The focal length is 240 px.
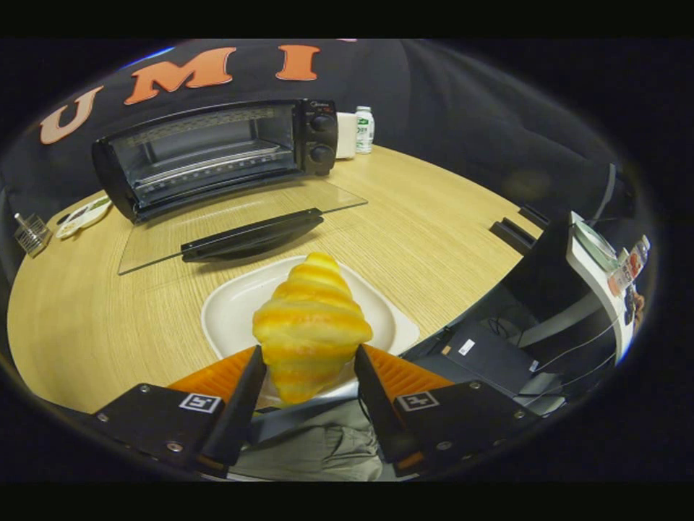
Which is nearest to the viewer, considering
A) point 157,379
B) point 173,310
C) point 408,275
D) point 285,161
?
point 157,379

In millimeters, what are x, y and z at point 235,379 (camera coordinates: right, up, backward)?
(-50, -64, -88)

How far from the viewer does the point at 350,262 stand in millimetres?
244

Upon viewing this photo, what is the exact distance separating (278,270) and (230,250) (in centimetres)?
5.2

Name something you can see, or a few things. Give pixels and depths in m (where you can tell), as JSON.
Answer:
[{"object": "golden croissant", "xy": [311, 322]}, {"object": "white dish", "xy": [84, 215]}, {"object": "small wire basket", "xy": [32, 233]}, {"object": "white plate", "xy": [232, 307], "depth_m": 0.184}, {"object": "black toaster oven", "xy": [217, 155]}, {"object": "white bottle", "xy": [363, 130], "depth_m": 0.553}]

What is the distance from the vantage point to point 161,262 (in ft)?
0.669

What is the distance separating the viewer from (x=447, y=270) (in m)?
0.253

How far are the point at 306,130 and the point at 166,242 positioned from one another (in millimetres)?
263

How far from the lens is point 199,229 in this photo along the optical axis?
25.2 centimetres

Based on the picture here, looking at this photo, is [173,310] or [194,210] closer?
[173,310]

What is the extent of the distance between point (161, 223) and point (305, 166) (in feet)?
0.796

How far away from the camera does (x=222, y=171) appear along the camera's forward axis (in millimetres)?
299

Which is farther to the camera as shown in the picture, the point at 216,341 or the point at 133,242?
the point at 133,242

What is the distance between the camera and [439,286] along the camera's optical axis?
233mm

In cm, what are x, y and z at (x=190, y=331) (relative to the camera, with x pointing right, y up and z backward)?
(-13.2, -6.9, -16.2)

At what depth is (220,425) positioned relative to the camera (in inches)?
2.06

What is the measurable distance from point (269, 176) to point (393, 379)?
0.354m

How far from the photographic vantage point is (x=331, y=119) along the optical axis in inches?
11.65
